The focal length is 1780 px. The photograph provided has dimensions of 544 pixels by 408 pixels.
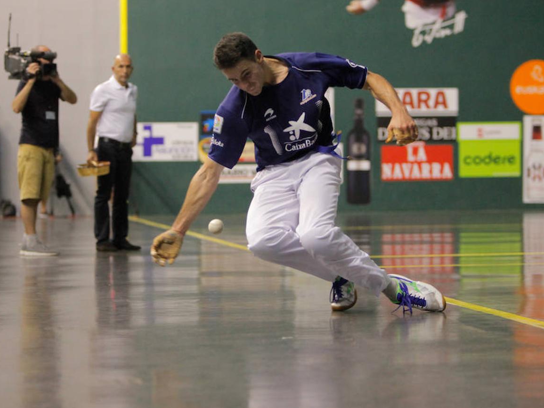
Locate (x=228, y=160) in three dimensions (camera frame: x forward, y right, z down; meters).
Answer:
(8.19, -0.20, -0.20)

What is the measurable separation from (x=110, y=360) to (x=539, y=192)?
2379cm

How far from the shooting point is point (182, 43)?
29109mm

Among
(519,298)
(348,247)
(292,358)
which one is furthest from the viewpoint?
(519,298)

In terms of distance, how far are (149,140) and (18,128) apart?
2131 mm

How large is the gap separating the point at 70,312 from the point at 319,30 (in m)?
20.6

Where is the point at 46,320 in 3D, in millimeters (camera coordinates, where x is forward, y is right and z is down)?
(8602, -1091, 564)

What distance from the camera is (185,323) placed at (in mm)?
8310

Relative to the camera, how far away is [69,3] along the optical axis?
1139 inches

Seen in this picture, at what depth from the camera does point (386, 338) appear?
24.3 feet

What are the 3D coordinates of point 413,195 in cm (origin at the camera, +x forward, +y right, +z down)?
(2959, 236, -14)

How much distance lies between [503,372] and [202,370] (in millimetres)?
1065

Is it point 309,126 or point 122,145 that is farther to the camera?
point 122,145

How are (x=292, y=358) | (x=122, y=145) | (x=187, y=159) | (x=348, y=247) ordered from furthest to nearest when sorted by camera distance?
(x=187, y=159) → (x=122, y=145) → (x=348, y=247) → (x=292, y=358)

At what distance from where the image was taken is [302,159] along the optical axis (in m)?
8.58

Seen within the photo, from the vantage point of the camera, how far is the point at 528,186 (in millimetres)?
29900

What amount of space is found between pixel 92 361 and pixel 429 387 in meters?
1.54

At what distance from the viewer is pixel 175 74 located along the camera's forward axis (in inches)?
1149

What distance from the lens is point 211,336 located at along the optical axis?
761cm

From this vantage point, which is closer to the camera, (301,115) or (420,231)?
(301,115)

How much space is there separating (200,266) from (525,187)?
17334 millimetres

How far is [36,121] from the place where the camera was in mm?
15152

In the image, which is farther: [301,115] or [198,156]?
[198,156]
